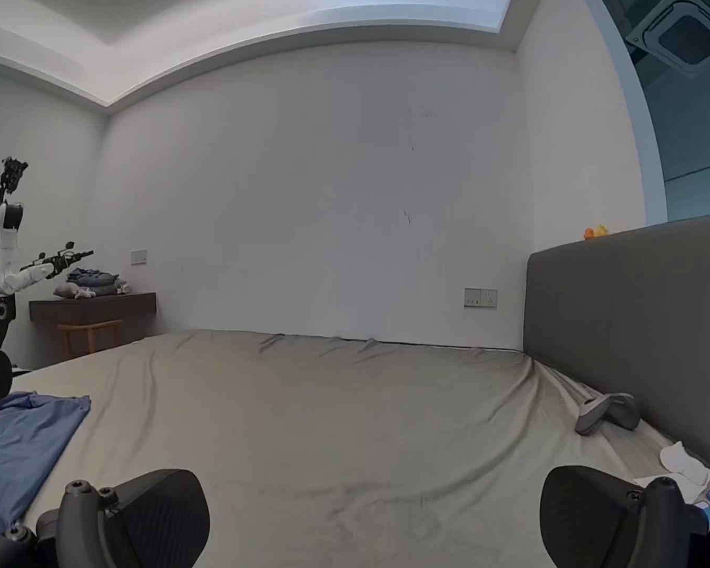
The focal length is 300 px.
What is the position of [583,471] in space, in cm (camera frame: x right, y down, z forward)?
(6.5, 5.1, 5.6)

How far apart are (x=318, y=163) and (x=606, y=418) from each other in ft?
5.427

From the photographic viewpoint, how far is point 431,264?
1.471 metres

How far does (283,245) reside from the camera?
5.212 feet

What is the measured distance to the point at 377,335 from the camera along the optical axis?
1.508m

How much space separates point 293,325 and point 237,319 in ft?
1.143

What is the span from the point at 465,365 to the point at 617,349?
0.564 metres

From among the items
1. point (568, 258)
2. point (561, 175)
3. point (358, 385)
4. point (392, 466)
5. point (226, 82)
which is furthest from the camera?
point (226, 82)

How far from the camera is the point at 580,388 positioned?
723 millimetres

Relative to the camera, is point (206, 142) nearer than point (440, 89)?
No

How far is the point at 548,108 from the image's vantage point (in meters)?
1.121

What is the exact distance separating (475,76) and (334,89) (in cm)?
82.7

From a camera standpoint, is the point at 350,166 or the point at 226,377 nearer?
the point at 226,377

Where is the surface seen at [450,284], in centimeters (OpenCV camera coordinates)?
(48.0, -0.6, 145.6)

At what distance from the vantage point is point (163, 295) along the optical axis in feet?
5.654

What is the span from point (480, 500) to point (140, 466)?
1.816 feet

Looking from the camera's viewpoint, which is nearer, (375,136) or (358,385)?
(358,385)

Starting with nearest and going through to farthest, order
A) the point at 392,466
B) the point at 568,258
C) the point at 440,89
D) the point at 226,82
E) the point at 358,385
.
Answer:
1. the point at 392,466
2. the point at 358,385
3. the point at 568,258
4. the point at 440,89
5. the point at 226,82

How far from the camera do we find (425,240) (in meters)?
1.477

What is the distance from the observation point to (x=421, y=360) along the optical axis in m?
1.152

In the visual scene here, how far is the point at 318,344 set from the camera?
4.512ft

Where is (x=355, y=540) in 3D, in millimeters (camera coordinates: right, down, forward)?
(-4, 301, 264)

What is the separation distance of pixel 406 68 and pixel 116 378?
2044 millimetres
